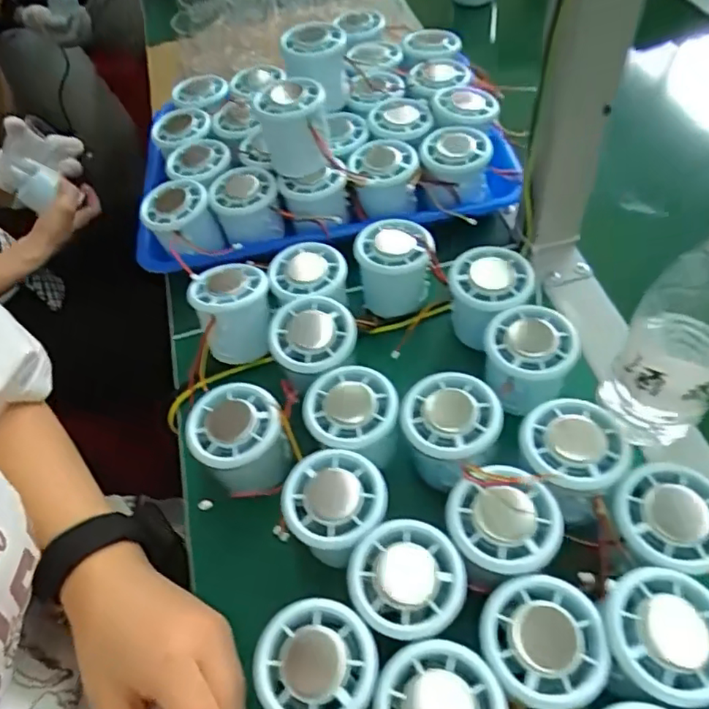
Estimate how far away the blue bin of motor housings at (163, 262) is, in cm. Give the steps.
Endpoints: (145, 191), (520, 177)
Actual size ≈ 33.1 cm
Size in the image = √((520 - 145)² + (191 - 177)²) = 375 px
Focal length ≈ 590 px
Depth = focal length · actual size / size in the image = 590 · 33.1 / 375 = 52.1 cm
